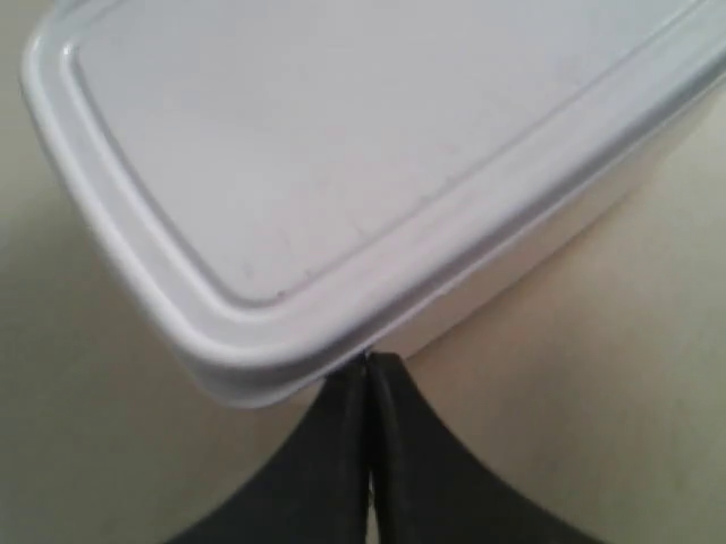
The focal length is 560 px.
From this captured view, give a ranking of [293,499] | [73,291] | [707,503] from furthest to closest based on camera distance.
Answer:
[73,291] > [707,503] > [293,499]

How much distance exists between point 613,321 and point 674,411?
27mm

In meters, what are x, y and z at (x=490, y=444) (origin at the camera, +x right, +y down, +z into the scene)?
(0.034, 0.052, 0.147)

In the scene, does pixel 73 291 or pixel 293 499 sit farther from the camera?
pixel 73 291

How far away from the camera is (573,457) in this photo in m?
0.14

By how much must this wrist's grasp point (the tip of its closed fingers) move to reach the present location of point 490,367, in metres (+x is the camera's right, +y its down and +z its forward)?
(0.034, 0.001, 0.035)

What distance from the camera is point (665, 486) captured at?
14.0 cm

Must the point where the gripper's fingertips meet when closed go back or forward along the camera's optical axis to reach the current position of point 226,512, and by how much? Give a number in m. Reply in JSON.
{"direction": "back", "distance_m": 0.055}

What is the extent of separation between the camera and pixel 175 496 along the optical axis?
15.0 cm

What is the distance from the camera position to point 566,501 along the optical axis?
14.1 centimetres

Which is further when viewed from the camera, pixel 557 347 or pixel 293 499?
pixel 557 347

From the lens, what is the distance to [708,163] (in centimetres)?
17.0

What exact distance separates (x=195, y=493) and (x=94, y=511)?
0.03 meters

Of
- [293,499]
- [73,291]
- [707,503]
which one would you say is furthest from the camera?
[73,291]

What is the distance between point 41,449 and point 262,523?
12.6 centimetres

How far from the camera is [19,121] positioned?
0.20 m

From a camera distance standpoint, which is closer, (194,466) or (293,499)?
(293,499)

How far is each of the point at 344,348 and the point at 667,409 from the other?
0.311 ft

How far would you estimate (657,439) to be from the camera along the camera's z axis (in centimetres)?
14.4

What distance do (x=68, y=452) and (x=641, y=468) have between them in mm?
152

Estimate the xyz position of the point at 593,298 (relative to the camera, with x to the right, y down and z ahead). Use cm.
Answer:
(6.6, 1.5, 15.9)

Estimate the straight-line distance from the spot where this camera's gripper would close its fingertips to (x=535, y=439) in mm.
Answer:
55

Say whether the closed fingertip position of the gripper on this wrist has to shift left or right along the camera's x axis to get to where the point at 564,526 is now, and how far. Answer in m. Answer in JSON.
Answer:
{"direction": "right", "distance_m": 0.020}

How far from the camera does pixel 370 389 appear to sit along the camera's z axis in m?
0.10

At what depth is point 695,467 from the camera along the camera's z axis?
141 mm

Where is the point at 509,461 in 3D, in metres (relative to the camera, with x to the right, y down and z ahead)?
(0.038, 0.056, 0.145)

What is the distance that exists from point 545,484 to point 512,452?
11 millimetres
